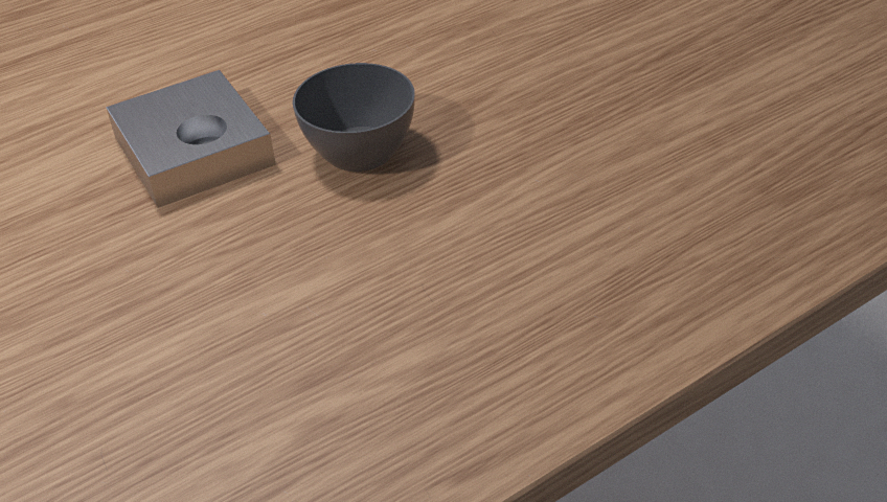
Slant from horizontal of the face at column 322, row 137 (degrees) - 83 deg
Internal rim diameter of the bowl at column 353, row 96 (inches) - 3 inches
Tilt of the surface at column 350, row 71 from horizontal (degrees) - 84 deg
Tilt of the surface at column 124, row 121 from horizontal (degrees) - 0 deg
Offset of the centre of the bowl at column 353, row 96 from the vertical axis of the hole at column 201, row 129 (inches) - 4 inches
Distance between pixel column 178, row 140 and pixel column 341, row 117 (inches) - 5 inches
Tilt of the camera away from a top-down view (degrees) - 48 deg
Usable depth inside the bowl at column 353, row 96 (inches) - 2 inches
